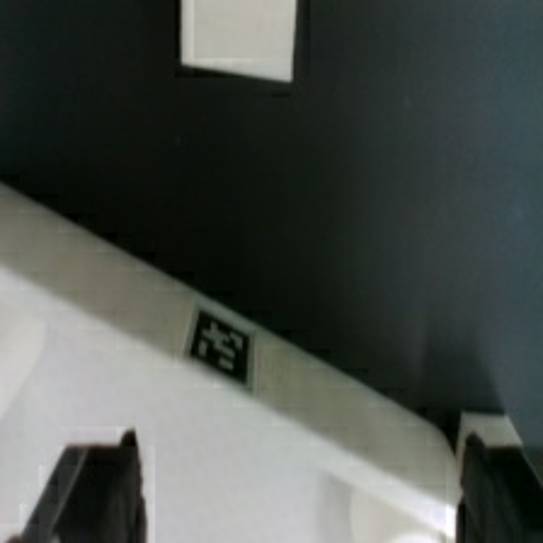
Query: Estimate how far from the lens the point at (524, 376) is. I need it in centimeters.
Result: 16 cm
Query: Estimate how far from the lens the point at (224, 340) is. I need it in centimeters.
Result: 14 cm
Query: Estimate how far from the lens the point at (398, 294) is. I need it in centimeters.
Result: 15 cm
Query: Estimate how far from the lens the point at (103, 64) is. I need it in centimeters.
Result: 14 cm
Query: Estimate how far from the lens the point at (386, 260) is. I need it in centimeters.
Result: 15 cm
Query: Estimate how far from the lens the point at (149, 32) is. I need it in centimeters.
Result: 13 cm
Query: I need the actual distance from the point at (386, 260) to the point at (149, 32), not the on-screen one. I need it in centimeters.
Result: 10 cm
